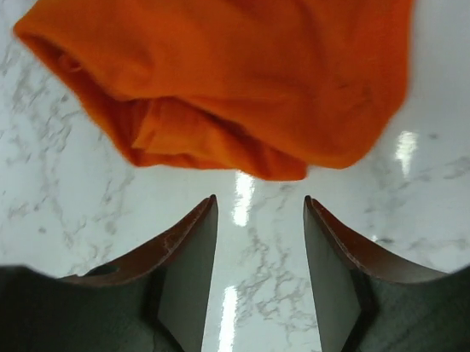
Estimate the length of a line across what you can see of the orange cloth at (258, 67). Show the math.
Real size ≈ 20.7 cm
Endpoints: (49, 67), (407, 67)
Apparent size = 407 − 49 = 358 px
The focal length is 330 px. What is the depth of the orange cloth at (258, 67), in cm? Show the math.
Depth = focal length × real size / apparent size = 330 × 20.7 / 358 = 19.1 cm
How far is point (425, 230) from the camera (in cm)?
22.7
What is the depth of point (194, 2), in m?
0.180
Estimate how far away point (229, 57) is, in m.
0.181
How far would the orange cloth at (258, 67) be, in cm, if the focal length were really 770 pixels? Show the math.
Depth = focal length × real size / apparent size = 770 × 20.7 / 358 = 44.5 cm
